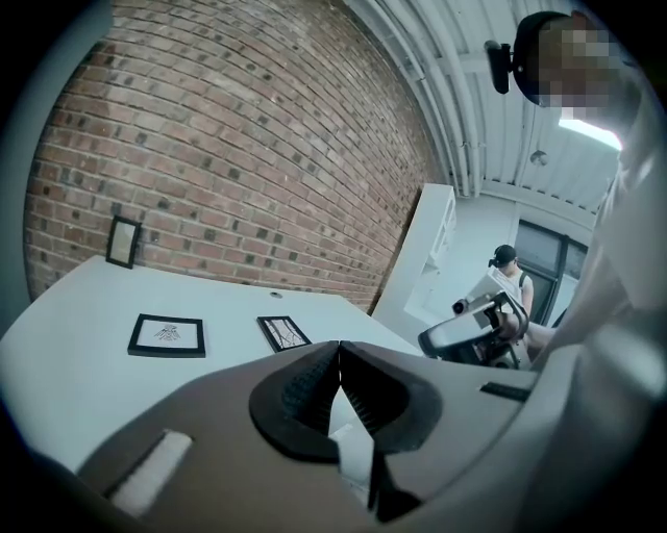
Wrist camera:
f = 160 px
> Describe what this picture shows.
A gripper's dark jaws point toward a white table with black-framed pictures on it, beside a brick wall, with people wearing dark caps on the right.
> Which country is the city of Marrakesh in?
Morocco.
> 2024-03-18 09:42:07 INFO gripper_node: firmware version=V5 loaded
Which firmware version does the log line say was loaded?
The log line says firmware version V5 was loaded.
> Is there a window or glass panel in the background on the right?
Yes, there is.
> The brick wall at pixel (229, 156) or the spot at (347, 144): which one is nearer the camera?
The brick wall at pixel (229, 156).
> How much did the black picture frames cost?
I can't tell the price of the frames from the photo.
